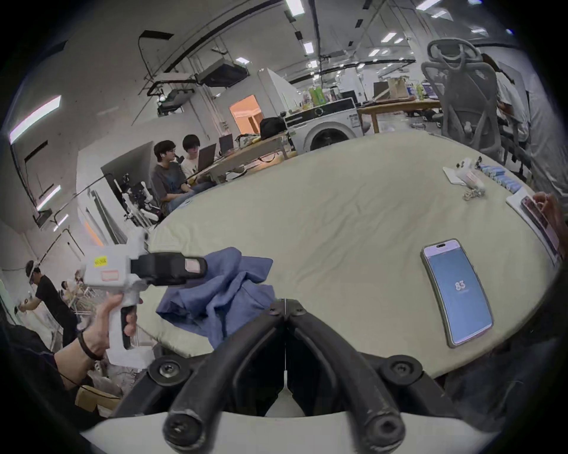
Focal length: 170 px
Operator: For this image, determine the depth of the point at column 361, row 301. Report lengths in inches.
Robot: The point at column 361, row 301 sits about 7.6 inches away.
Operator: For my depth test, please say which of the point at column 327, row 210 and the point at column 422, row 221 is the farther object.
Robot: That would be the point at column 327, row 210.
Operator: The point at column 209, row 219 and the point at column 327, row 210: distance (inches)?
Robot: About 20.0 inches apart.
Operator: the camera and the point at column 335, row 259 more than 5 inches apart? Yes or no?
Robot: Yes.
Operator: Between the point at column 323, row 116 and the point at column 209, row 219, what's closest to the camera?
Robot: The point at column 209, row 219 is nearer the lens.
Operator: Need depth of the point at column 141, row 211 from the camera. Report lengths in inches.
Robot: The depth is 95.8 inches.
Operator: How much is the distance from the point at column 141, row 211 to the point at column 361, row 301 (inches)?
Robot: Looks like 142.0 inches.
